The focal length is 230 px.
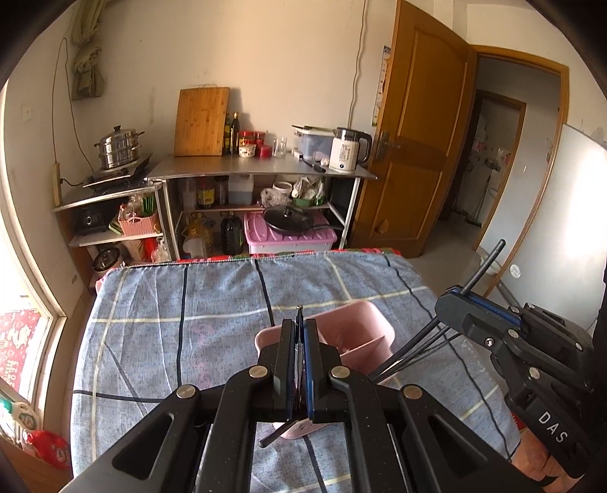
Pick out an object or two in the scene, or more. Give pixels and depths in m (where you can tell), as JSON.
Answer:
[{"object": "thin black chopstick", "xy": [299, 314]}, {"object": "kettle", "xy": [347, 149], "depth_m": 1.076}, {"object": "pink utensil holder", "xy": [349, 338], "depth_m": 0.298}, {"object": "blue checked tablecloth", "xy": [212, 303], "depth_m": 0.415}, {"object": "steamer pot", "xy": [118, 148], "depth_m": 0.811}, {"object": "wooden door", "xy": [413, 132], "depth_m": 1.169}]

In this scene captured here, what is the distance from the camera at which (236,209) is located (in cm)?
143.3

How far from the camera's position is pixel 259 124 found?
127.0 cm

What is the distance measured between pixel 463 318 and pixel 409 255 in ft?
6.56

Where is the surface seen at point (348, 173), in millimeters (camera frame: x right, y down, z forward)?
(252, -485, 1144)

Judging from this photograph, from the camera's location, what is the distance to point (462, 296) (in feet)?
0.35

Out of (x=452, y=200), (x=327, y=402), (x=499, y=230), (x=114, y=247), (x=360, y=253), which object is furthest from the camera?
(x=452, y=200)

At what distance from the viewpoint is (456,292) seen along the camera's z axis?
111mm

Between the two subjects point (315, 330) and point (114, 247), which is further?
point (114, 247)

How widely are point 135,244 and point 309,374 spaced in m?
1.60

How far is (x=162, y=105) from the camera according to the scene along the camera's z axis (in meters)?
0.99

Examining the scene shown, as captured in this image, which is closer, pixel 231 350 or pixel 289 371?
pixel 289 371

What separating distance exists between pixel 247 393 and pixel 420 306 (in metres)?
0.50

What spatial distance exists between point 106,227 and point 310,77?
1.54 m

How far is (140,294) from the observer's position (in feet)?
1.30

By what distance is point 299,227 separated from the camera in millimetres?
1336

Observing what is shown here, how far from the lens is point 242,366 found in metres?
0.33

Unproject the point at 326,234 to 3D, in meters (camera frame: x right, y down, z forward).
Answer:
(0.158, -0.193, 1.415)
